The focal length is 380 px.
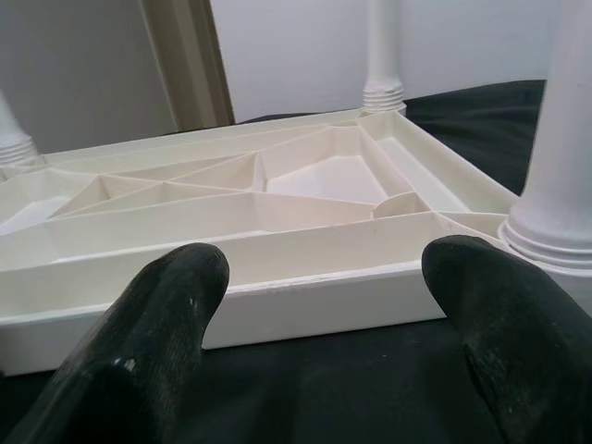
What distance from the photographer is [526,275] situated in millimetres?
70

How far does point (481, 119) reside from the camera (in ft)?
1.366

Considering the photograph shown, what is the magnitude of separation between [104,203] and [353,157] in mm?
238

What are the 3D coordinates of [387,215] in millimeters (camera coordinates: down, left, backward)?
(-1, -57, -236)

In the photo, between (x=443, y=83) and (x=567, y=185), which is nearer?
(x=567, y=185)

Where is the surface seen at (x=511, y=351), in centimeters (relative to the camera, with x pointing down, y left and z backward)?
(2.5, -3.9, -6.7)

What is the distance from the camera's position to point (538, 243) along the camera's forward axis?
17.1 centimetres

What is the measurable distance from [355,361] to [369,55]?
0.369 meters

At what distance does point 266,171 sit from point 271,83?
0.765ft

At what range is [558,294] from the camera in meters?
0.065

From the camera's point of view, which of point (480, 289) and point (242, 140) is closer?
point (480, 289)

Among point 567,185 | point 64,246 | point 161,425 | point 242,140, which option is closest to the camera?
point 161,425

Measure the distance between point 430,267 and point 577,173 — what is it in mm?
97

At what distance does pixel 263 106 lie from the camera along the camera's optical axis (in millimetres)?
563

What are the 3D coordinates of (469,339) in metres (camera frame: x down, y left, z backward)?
(0.027, -0.037, -0.080)

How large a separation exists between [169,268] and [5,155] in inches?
19.72

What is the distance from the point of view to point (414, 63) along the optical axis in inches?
19.54

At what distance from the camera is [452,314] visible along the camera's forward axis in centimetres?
9.0

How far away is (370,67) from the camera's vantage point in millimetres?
439

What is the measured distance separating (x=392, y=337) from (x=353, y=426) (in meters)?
0.051

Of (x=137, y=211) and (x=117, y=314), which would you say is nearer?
(x=117, y=314)

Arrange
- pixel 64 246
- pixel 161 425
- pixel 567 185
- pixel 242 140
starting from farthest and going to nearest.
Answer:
1. pixel 242 140
2. pixel 64 246
3. pixel 567 185
4. pixel 161 425

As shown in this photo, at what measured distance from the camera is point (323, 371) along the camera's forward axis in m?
0.173
